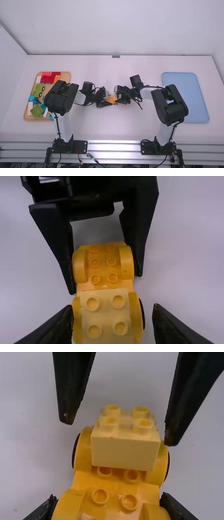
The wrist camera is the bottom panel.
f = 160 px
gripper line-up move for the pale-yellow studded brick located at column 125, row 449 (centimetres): right: 1 / up: 4
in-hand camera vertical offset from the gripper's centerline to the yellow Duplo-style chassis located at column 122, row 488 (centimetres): up: 1
